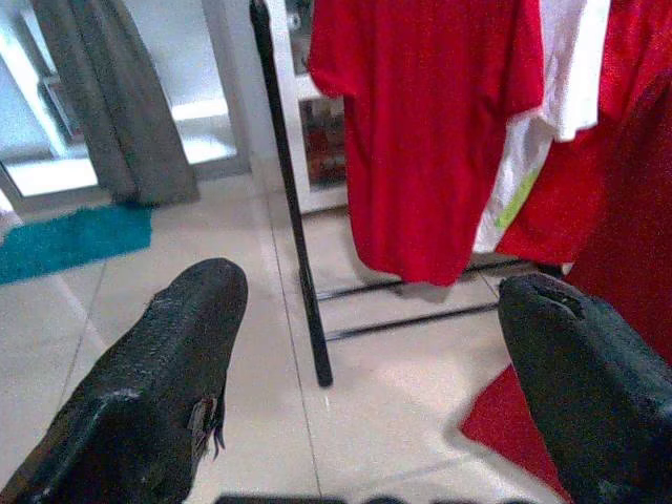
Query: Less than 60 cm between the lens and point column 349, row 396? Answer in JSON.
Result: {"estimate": false}
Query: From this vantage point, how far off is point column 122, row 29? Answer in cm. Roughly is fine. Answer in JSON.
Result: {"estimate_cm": 110}
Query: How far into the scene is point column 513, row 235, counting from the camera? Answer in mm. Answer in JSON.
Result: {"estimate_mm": 959}
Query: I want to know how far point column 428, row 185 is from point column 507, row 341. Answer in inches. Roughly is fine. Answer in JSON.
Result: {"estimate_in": 29}
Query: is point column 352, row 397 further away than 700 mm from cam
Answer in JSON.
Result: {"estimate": true}
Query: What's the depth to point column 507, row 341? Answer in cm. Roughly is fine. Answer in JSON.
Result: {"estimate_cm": 10}
